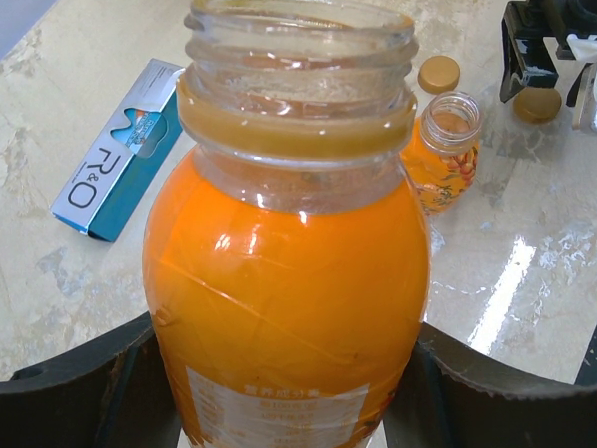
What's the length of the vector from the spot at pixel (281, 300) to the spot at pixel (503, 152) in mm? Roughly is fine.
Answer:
Roughly 365 millimetres.
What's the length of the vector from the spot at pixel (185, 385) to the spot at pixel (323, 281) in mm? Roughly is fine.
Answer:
Roughly 44 millimetres.
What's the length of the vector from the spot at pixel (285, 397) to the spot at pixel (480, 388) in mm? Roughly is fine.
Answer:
Roughly 35 millimetres.
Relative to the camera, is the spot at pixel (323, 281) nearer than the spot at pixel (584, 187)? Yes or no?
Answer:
Yes.
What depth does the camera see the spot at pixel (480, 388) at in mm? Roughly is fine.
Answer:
About 60 millimetres.
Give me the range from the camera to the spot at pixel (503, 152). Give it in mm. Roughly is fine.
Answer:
Roughly 363 millimetres from the viewpoint.
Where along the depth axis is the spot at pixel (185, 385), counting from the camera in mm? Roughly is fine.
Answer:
The spot at pixel (185, 385) sits about 86 millimetres away.
